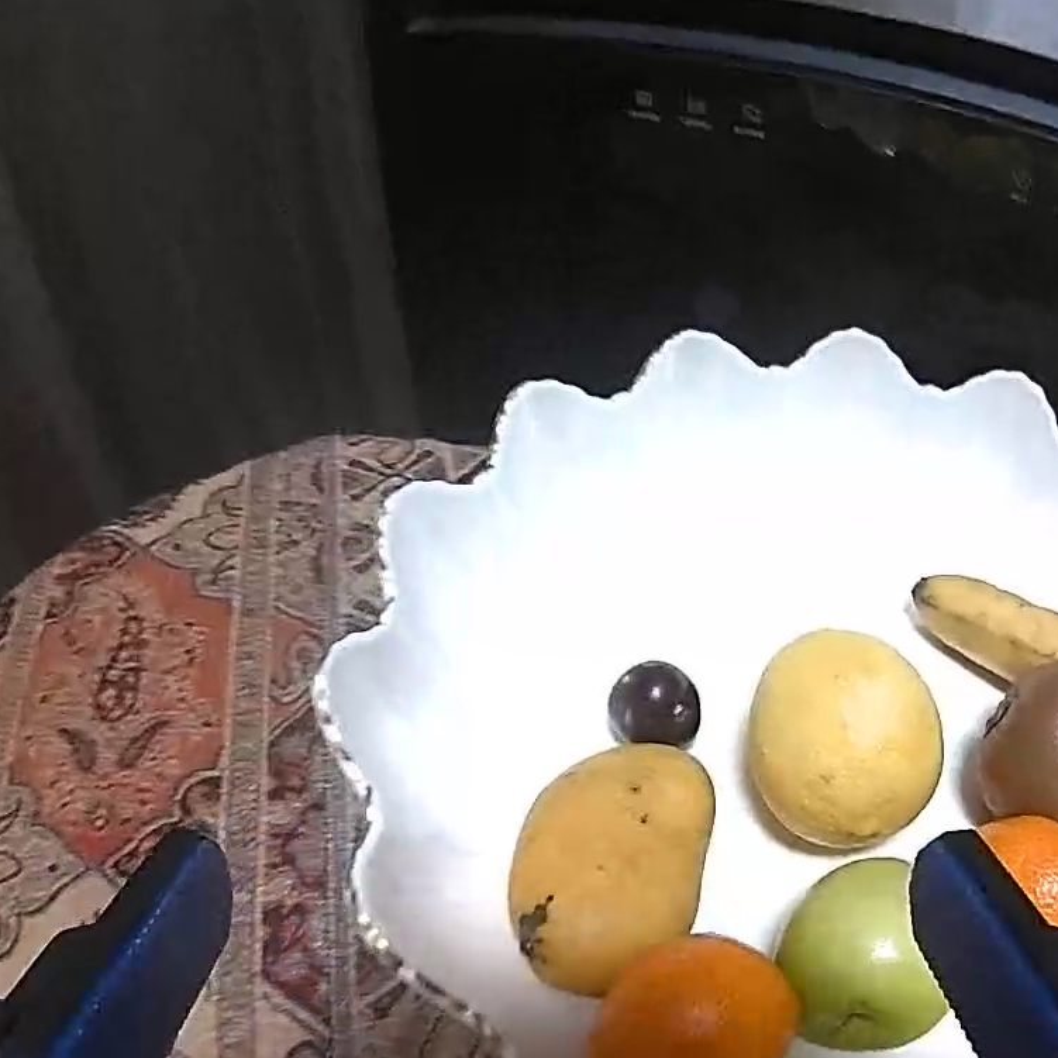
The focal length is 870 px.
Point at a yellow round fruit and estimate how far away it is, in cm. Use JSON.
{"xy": [843, 734], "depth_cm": 20.6}
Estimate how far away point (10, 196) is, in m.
0.305
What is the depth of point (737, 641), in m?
0.282
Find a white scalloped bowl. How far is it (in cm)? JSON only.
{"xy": [693, 519], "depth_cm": 29.5}
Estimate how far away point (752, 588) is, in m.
0.293
